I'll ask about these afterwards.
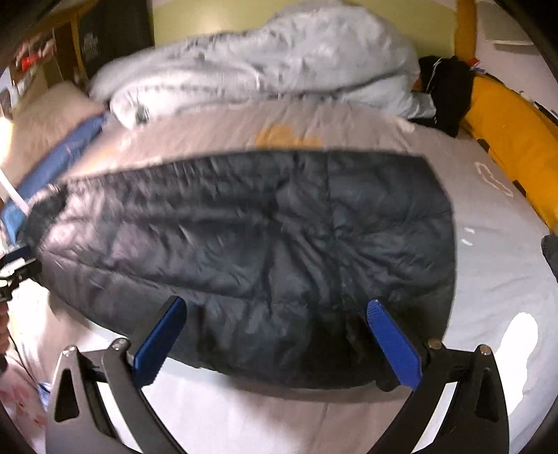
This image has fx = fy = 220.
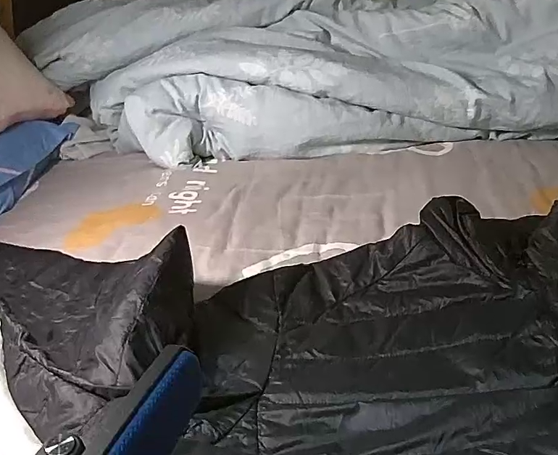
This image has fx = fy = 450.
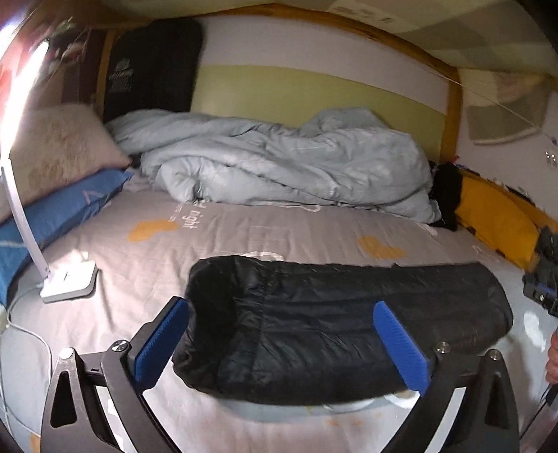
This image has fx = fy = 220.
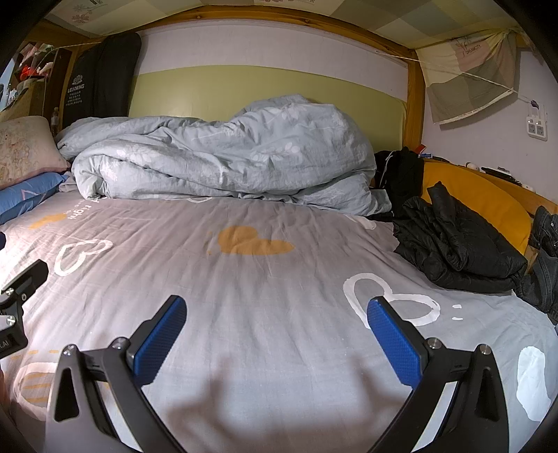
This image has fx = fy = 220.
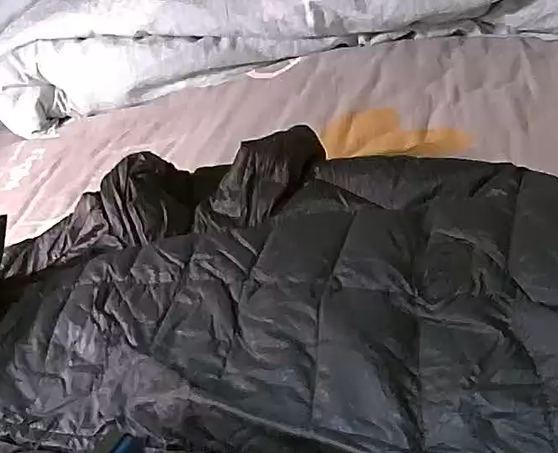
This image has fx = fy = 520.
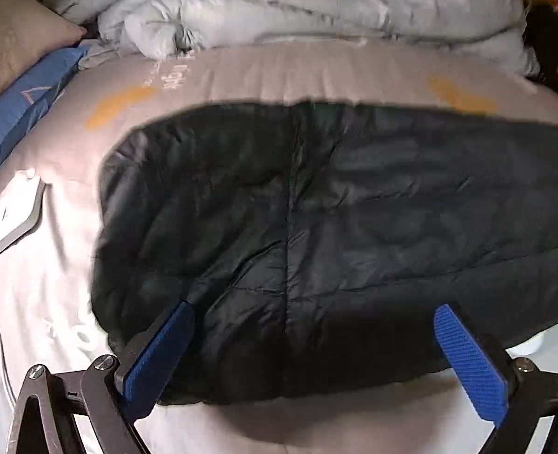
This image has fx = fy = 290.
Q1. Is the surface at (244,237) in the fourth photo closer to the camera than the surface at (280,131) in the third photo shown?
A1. Yes

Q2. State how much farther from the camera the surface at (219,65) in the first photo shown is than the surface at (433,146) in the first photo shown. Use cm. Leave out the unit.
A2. 12.2

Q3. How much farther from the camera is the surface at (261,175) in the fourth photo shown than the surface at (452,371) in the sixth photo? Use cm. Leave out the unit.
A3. 38.6

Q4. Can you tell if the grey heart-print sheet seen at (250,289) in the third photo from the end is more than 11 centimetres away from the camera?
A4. Yes

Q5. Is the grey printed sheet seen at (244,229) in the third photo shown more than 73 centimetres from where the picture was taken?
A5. No

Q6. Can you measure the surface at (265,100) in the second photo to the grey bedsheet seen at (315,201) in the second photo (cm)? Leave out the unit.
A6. 19.3

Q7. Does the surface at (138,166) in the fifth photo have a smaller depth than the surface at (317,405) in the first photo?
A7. No

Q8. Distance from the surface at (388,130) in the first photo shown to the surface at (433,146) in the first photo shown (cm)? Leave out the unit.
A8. 11.2

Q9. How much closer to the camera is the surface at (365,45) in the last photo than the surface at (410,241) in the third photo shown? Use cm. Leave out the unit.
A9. 9.6

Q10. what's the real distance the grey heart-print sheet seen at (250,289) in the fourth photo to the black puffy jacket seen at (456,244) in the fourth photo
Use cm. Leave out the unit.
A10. 30.1

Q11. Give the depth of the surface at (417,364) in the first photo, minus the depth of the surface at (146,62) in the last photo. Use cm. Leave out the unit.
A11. -44.2

